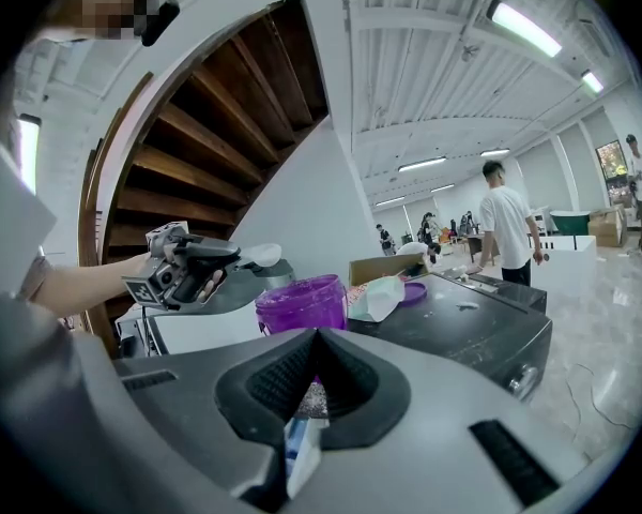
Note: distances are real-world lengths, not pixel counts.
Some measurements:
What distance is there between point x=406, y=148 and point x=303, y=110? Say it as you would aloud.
two hundred twenty-three centimetres

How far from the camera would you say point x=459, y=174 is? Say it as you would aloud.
three hundred forty-one centimetres

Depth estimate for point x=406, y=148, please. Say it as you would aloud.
two hundred forty-two centimetres

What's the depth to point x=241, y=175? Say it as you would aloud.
one hundred thirty centimetres

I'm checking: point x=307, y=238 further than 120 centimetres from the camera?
yes

